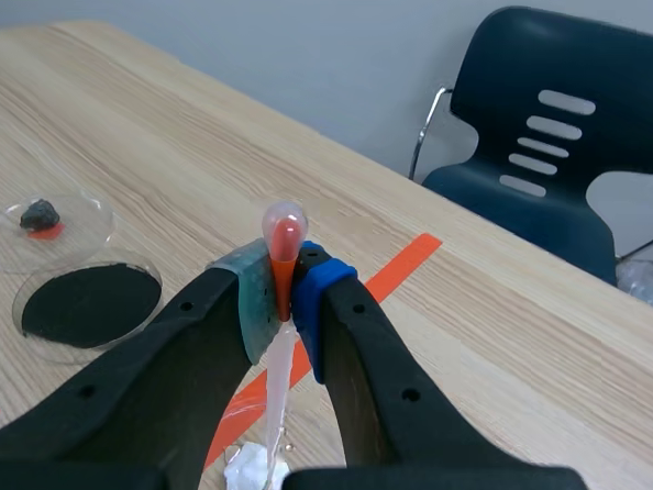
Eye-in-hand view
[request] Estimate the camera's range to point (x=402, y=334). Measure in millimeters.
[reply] Roughly 306 millimeters from the viewpoint.
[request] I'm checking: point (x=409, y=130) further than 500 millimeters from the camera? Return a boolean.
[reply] True
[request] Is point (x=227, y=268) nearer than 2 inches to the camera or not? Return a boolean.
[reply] False
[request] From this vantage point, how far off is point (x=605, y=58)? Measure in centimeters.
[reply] About 80.4 centimeters from the camera.
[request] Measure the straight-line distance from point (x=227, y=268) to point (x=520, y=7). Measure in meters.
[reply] About 0.970 meters.
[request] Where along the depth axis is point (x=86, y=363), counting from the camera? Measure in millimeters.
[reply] I'd say 257 millimeters.
